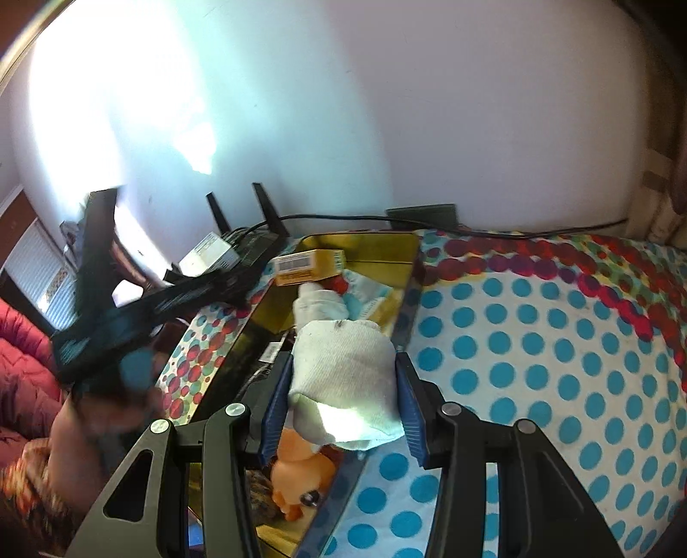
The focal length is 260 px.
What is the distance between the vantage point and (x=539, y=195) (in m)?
0.243

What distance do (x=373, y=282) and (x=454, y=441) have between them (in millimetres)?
221

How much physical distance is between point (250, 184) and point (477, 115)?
0.358 metres

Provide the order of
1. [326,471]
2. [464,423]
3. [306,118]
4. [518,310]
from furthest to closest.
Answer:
[306,118], [518,310], [326,471], [464,423]

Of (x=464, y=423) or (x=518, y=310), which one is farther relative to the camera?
(x=518, y=310)

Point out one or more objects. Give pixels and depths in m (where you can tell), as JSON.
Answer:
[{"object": "yellow box", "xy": [309, 267], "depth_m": 0.250}, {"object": "blue-white packet", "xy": [369, 296], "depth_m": 0.263}, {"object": "gold tin tray", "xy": [410, 258]}, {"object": "orange toy", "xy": [301, 468], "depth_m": 0.144}, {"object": "black cable", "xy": [493, 235]}]

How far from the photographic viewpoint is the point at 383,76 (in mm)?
213

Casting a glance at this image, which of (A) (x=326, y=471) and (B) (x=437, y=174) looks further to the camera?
(B) (x=437, y=174)

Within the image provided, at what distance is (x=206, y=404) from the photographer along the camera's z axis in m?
0.214

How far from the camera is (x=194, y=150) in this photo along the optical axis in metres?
0.372

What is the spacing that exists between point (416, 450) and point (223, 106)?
0.440 meters

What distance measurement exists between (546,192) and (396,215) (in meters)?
0.211

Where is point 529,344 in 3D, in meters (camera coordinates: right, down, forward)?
(0.169, 0.047, 0.192)

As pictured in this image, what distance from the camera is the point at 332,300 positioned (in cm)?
24.1

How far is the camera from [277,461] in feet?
0.499

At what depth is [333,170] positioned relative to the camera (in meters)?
0.337

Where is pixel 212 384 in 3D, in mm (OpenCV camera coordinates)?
(-126, 90, 222)

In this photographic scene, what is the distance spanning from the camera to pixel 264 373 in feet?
0.771
